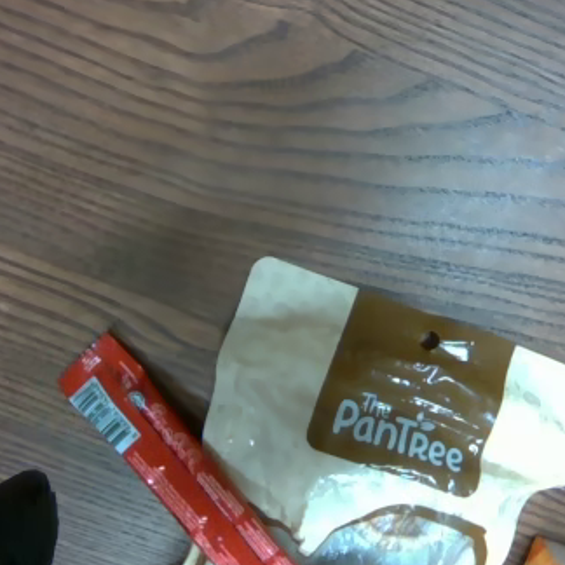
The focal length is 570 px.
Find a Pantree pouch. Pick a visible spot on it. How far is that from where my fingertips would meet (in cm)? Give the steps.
Where the fingertips would meet: pixel (339, 504), depth ≈ 9.5 cm
Pantree pouch: pixel (391, 426), depth ≈ 21.9 cm
Ahead = object depth − fingertip depth = 21.9 − 9.5 = 12.4 cm
Right of the fingertips ≈ 1.9 cm
Down from the fingertips ≈ 1.4 cm
Straight-line distance = √(ahead² + right² + down²) = √(12.4² + 1.9² + 1.4²) = 12.6 cm
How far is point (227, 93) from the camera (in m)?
0.22
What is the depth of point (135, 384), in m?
0.23
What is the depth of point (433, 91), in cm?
22.2
